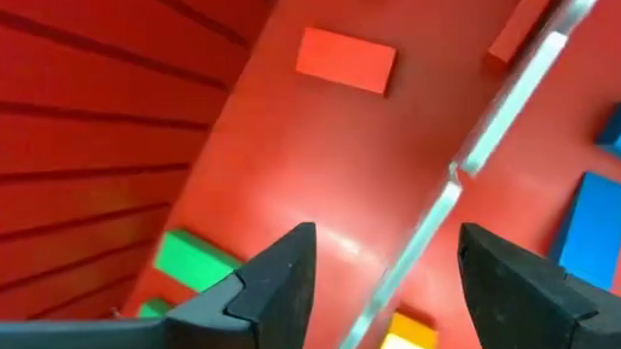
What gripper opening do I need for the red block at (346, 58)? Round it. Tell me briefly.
3 cm
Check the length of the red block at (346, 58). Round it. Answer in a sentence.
I'd guess 6 cm.
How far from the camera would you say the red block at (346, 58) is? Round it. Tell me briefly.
Looks like 25 cm.
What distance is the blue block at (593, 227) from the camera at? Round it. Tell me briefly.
23 cm.
